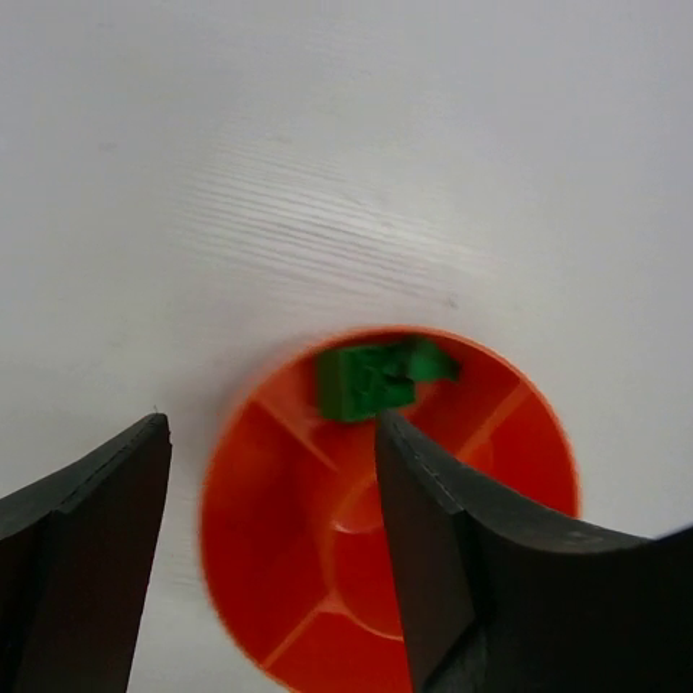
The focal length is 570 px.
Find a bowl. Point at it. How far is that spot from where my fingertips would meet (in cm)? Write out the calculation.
Where the fingertips would meet: pixel (271, 424), depth ≈ 14.9 cm
Bowl: pixel (519, 449), depth ≈ 24.1 cm
Forward = object depth − fingertip depth = 24.1 − 14.9 = 9.2 cm
Right of the fingertips ≈ 10.1 cm
Down from the fingertips ≈ 2.3 cm
Straight-line distance = √(forward² + right² + down²) = √(9.2² + 10.1² + 2.3²) = 13.9 cm
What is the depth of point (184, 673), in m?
0.304
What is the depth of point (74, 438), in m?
0.290
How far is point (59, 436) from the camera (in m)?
0.289
